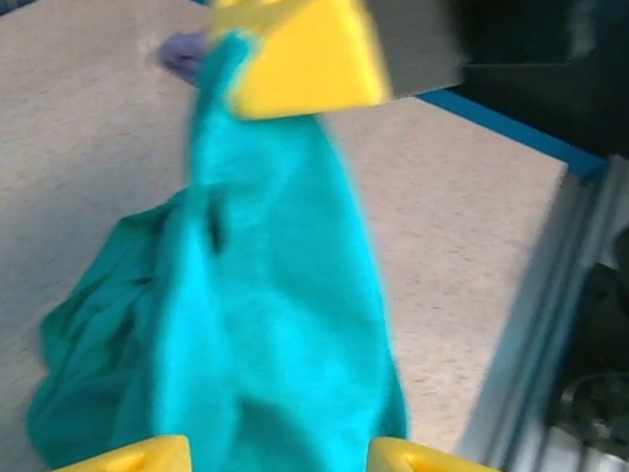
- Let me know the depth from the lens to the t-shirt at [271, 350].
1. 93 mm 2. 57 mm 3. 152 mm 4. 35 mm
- 3
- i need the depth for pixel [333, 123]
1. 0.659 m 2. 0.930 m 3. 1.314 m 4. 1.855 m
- 1
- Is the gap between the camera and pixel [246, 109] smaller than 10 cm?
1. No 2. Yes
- 1
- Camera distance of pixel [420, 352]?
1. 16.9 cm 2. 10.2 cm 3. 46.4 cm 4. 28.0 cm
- 3
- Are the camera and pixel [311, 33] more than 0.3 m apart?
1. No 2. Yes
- 1
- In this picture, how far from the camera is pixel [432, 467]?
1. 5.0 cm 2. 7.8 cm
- 2
